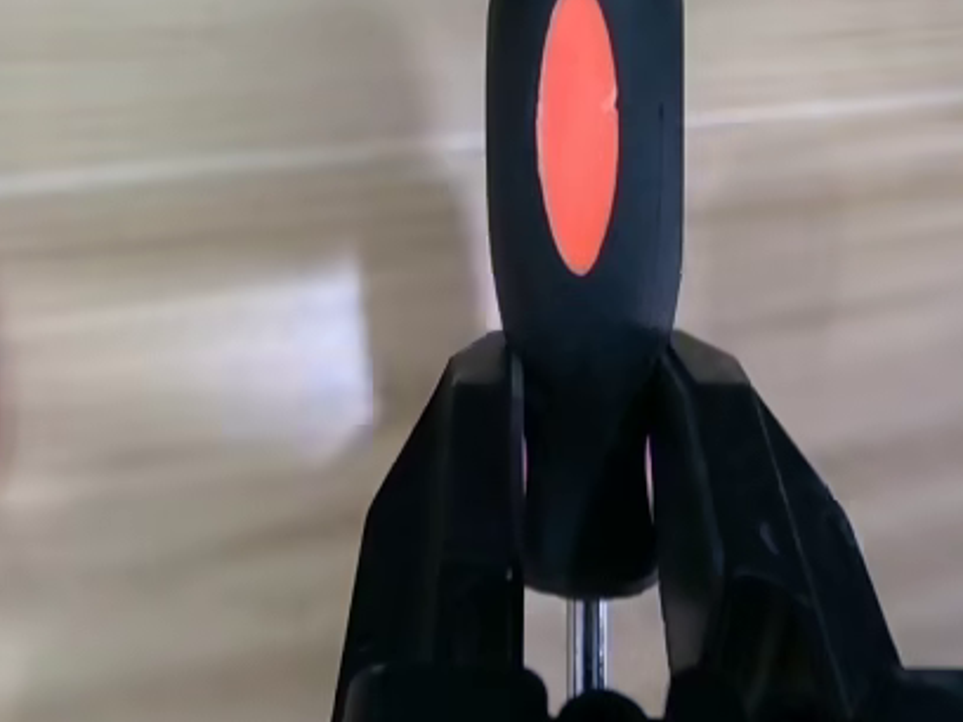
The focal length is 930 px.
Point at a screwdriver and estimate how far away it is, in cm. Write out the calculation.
Position in the image: (586, 218)
Edge pixels: (496, 280), (678, 280)
Apparent size = 678 − 496 = 182 px
Physical size ≈ 2.3 cm
Depth = focal length × physical size ÷ apparent size = 930 × 2.3 ÷ 182 = 11.8 cm
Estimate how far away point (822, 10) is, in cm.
23.0
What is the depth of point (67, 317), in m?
0.18
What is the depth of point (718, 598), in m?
0.08
